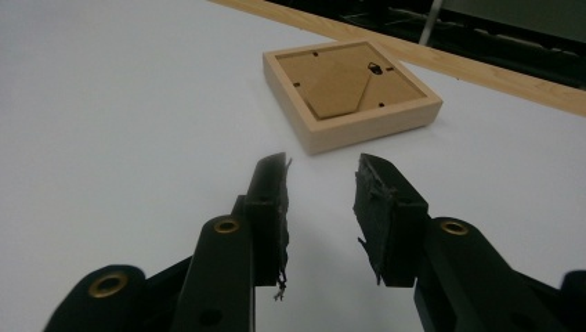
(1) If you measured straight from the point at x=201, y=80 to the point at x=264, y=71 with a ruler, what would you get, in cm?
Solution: Approximately 6.7 centimetres.
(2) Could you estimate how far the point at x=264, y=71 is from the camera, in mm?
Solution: Roughly 302 millimetres from the viewpoint.
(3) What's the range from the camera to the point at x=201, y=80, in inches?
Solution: Roughly 12.2 inches.
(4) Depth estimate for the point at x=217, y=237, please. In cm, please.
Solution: Somewhere near 6.8 centimetres.
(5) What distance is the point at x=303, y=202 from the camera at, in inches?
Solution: Somewhere near 8.4 inches.
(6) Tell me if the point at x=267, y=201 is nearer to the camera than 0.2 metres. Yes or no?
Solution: Yes
